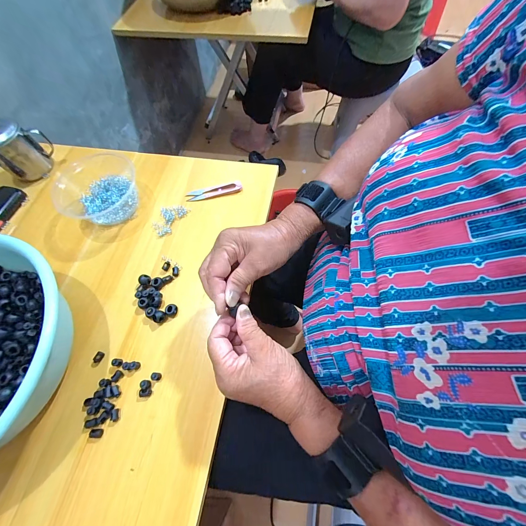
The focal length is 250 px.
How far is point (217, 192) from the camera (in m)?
0.453
